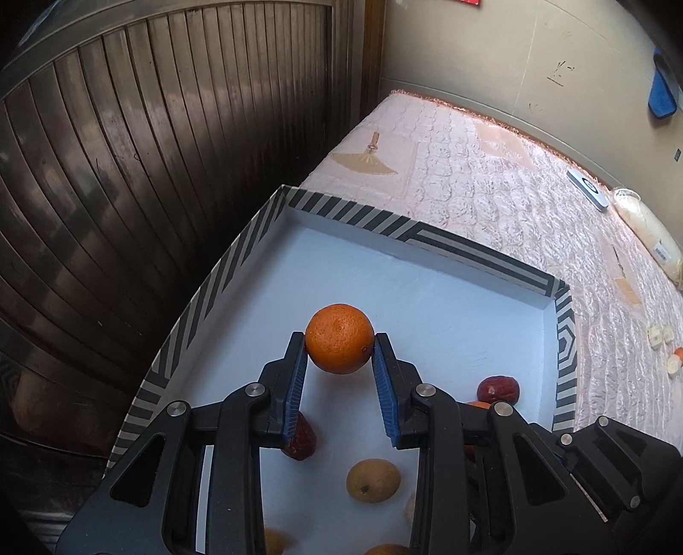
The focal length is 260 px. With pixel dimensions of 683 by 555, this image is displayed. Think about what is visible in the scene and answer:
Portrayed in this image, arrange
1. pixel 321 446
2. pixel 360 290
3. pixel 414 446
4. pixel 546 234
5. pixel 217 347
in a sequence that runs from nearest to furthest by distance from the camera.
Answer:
pixel 414 446 < pixel 321 446 < pixel 217 347 < pixel 360 290 < pixel 546 234

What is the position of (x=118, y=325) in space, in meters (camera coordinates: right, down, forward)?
(-0.209, 0.045, 0.183)

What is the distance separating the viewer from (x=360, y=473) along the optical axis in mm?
95

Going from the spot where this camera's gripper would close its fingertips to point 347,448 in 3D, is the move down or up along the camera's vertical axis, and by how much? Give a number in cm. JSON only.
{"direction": "down", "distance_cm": 5.4}

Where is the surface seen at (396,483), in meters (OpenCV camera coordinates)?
(0.027, 0.095, 0.093)

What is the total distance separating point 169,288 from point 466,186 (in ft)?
1.132

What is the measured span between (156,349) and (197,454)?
24.8 cm

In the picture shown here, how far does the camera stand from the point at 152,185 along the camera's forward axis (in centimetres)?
18.8

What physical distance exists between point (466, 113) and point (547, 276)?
0.427 metres

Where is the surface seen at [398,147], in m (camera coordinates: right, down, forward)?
(0.075, -0.161, 0.288)

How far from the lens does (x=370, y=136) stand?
0.301 metres

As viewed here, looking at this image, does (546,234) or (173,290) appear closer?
(546,234)

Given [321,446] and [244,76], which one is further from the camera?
[244,76]

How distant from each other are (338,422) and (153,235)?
0.231 metres

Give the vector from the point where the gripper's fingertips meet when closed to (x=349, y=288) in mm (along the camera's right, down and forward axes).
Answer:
(8, -29, 41)

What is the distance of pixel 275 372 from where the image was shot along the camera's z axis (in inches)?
3.55

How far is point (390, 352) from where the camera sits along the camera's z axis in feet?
0.341

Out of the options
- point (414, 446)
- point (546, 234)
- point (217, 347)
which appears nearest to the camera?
point (414, 446)

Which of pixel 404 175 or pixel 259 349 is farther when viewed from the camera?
pixel 404 175

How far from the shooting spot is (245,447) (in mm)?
55

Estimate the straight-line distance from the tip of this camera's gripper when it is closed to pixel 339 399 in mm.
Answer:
31

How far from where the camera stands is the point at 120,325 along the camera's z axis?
0.609 ft

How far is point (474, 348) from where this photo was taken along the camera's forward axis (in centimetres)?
14.9

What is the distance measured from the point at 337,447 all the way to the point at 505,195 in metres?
0.297

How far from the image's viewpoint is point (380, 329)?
0.511 ft

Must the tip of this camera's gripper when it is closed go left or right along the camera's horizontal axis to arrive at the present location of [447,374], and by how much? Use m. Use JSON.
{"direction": "right", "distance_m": 0.066}

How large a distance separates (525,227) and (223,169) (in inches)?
13.62
